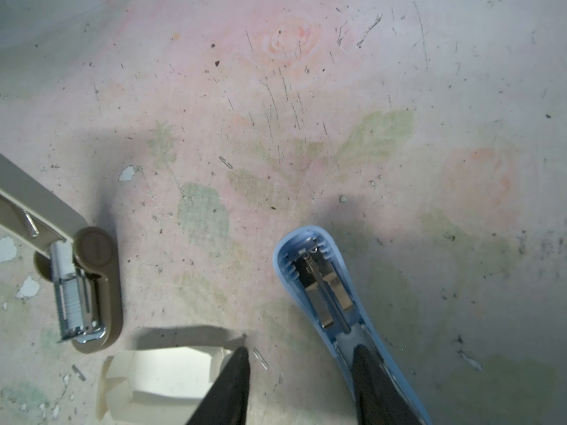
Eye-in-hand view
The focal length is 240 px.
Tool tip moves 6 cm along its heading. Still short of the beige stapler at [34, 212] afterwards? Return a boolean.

false

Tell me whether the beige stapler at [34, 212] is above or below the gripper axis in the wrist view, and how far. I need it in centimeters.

3.9 up

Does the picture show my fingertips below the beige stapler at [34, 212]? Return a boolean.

true

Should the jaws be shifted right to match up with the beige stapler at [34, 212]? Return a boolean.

false

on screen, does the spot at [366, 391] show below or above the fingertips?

below

